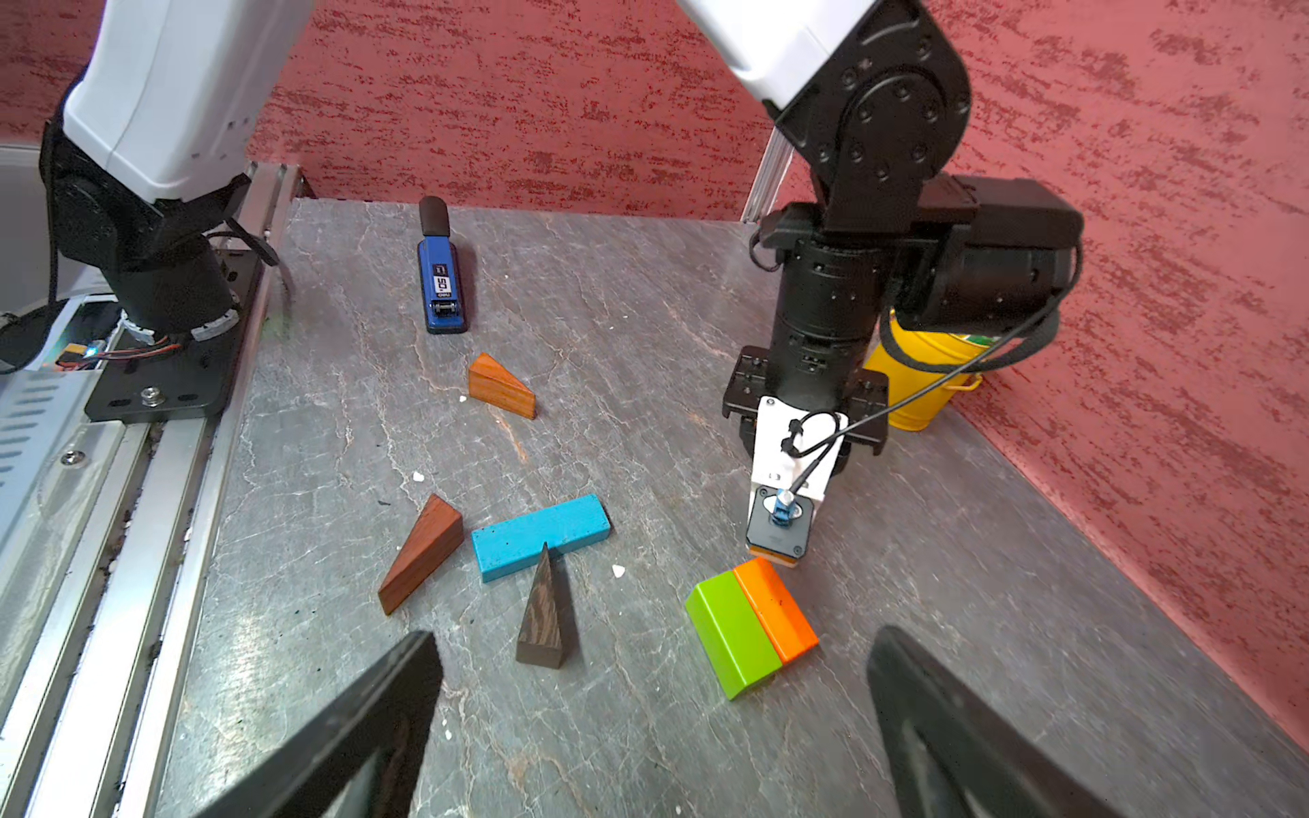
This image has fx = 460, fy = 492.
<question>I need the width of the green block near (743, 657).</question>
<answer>4 centimetres</answer>
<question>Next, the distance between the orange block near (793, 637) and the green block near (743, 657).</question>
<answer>4 centimetres</answer>
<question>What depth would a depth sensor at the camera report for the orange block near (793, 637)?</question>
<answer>29 centimetres</answer>
